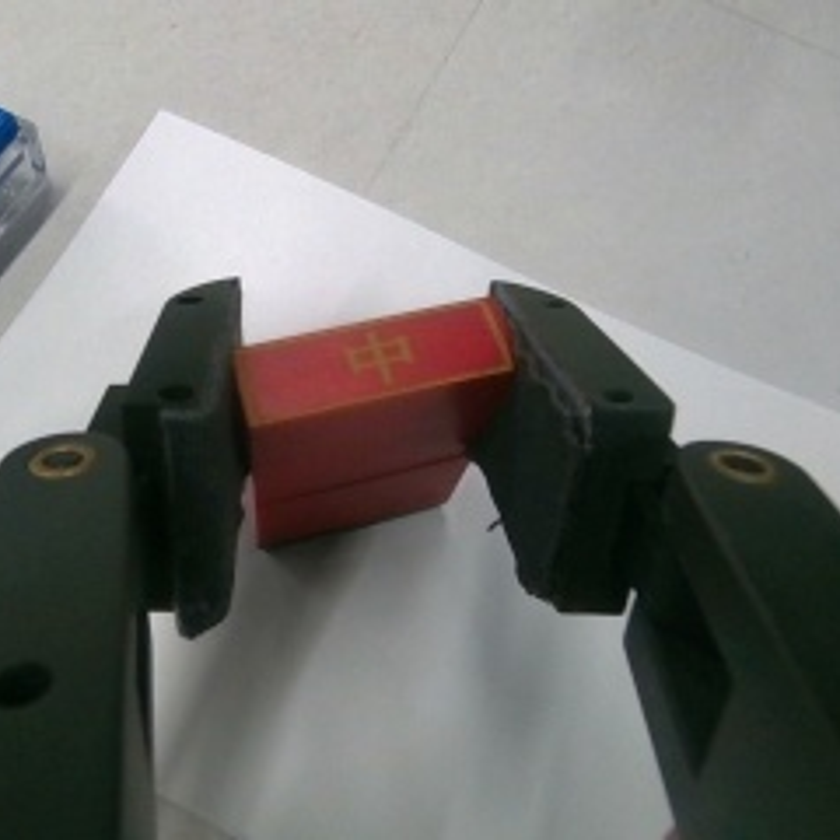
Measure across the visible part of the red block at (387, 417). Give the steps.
Physical size ≈ 3.1 cm
Opposite edges: (251, 447), (505, 393)
Apparent size = √((505 − 251)² + (447 − 393)²) = 260 px
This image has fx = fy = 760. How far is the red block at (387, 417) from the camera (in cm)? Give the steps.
Distance = focal length × physical size ÷ apparent size = 760 × 3.1 ÷ 260 = 9.1 cm
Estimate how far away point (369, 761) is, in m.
0.11
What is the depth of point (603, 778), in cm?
11.3
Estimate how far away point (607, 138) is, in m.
0.16
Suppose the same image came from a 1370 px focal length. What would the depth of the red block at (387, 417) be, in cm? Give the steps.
Distance = focal length × physical size ÷ apparent size = 1370 × 3.1 ÷ 260 = 16.3 cm
